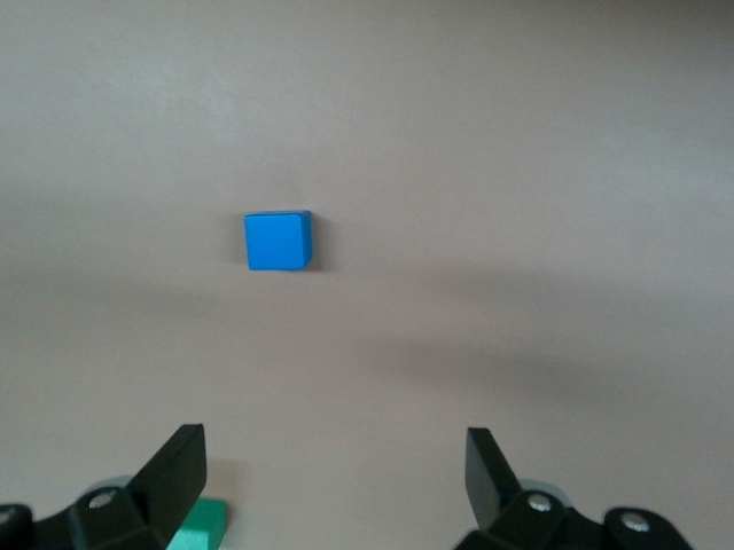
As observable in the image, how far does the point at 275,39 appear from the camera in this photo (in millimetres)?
394

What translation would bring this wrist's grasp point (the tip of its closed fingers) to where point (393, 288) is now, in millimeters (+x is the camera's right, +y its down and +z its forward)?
(35, -48, 277)

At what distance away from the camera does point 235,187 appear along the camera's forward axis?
424 mm

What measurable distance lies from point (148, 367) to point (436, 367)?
0.30 metres

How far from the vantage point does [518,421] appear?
0.47m

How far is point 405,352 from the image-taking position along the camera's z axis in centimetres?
45.5

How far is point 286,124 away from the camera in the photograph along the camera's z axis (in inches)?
16.15

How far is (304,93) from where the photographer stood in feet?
1.32

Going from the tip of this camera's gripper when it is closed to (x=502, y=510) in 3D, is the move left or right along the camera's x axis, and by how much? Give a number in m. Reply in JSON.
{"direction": "right", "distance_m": 0.043}

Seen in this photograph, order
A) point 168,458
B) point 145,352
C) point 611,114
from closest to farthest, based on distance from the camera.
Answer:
point 168,458 → point 611,114 → point 145,352

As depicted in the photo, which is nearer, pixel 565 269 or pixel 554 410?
pixel 565 269

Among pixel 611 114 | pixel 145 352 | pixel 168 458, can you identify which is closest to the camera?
pixel 168 458

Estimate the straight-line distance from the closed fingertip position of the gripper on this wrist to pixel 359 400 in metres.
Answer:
0.31

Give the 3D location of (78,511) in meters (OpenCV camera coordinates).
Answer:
(-0.067, 0.054, 0.102)

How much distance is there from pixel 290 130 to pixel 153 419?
1.123 ft

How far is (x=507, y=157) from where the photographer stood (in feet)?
1.35

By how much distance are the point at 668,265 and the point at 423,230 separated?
24.1cm

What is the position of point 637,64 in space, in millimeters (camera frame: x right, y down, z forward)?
(238, -189, 391)

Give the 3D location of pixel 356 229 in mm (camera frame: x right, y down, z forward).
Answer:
(-13, -45, 429)

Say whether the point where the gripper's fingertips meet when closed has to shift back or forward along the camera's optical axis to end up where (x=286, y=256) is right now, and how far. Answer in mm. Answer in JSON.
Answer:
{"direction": "forward", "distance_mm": 221}

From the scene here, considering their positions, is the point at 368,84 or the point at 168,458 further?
the point at 368,84

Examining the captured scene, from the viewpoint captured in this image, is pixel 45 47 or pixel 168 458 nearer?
pixel 168 458

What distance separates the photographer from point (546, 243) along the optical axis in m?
0.43

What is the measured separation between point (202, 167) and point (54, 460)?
375 millimetres

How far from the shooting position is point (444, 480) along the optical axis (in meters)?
0.49

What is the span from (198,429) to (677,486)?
54.5cm

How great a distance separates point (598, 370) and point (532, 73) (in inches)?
11.76
